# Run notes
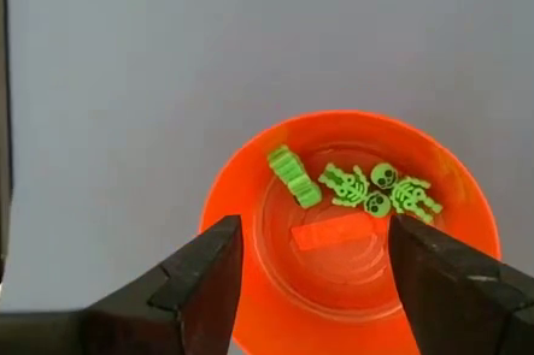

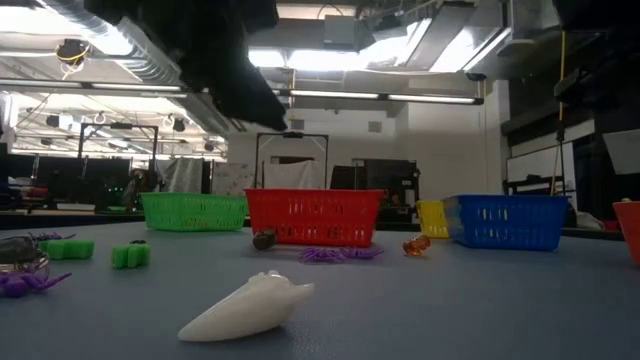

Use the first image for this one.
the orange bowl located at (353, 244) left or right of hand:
right
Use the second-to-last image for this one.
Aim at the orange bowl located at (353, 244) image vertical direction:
down
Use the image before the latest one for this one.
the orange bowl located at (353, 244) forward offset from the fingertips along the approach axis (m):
0.07
